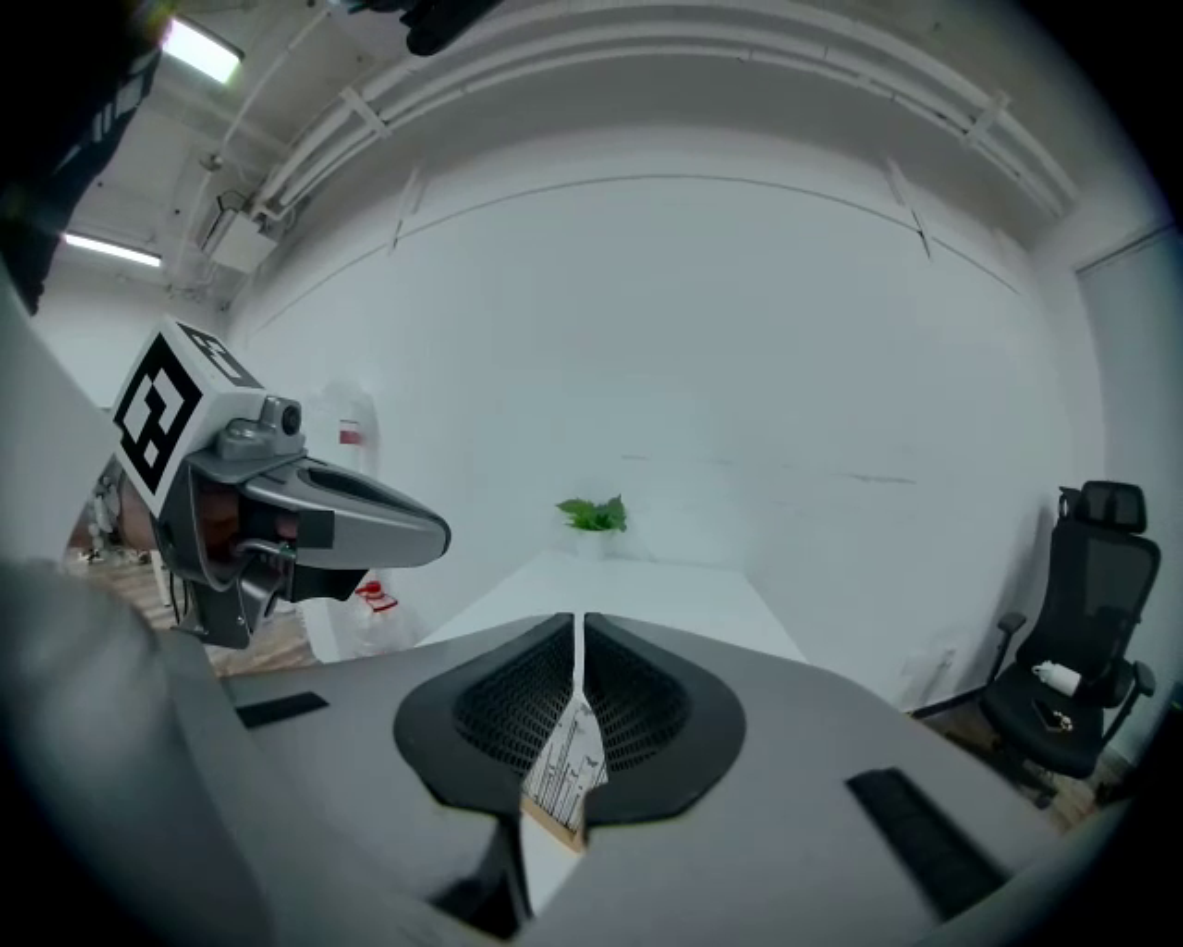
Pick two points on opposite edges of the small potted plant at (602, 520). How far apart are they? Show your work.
True size ≈ 15.7 cm
Edge pixels: (575, 533), (626, 511)
Apparent size = √((626 − 575)² + (533 − 511)²) = 56 px
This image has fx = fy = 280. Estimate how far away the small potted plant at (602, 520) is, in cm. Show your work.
Depth = focal length × true size ÷ apparent size = 280 × 15.7 ÷ 56 = 78.5 cm
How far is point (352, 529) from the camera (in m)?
0.112
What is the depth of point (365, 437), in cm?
104.5
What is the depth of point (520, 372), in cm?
86.3
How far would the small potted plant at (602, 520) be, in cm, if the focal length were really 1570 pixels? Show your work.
Depth = focal length × true size ÷ apparent size = 1570 × 15.7 ÷ 56 = 440.2 cm
